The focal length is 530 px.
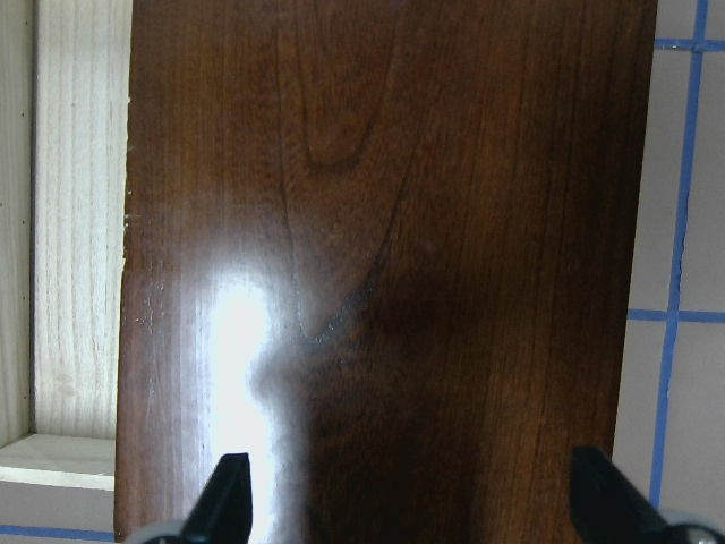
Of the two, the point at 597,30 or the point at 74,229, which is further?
the point at 74,229

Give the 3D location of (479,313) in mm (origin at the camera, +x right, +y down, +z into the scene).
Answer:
(58, 20, 267)

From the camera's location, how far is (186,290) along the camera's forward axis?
10.63 inches

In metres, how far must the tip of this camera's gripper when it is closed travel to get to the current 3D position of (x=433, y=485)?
0.127

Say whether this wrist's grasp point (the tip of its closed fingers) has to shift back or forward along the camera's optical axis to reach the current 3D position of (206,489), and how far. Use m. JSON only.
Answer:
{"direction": "back", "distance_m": 0.034}

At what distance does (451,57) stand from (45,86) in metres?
0.277

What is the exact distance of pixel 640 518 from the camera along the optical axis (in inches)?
4.31

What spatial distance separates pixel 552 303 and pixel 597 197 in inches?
2.24

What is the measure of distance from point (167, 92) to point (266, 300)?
0.116 meters

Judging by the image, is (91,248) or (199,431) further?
(91,248)

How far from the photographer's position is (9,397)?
13.77 inches

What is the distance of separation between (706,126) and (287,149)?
40.3 centimetres

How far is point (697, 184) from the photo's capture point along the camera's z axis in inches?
18.47

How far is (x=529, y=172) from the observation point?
10.30 inches

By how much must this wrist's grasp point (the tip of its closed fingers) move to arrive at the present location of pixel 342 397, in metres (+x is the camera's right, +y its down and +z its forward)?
(-0.024, 0.006, 0.112)

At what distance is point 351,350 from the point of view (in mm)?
270

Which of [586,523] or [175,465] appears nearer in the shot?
[586,523]

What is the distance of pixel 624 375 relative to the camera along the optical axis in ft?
1.582

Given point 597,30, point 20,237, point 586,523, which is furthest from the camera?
point 20,237

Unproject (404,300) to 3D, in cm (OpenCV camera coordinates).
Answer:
(2.0, 1.4, 26.8)

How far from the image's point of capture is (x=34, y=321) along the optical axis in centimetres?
36.5

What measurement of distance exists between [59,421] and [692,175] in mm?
552

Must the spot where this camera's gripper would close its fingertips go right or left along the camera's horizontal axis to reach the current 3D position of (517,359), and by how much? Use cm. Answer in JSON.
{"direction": "right", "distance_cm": 6.5}

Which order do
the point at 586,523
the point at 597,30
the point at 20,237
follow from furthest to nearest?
the point at 20,237
the point at 597,30
the point at 586,523

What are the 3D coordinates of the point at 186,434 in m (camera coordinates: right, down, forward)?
(-0.094, 0.084, 0.275)

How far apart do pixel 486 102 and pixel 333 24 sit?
85mm

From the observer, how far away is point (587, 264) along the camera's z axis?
26.4cm
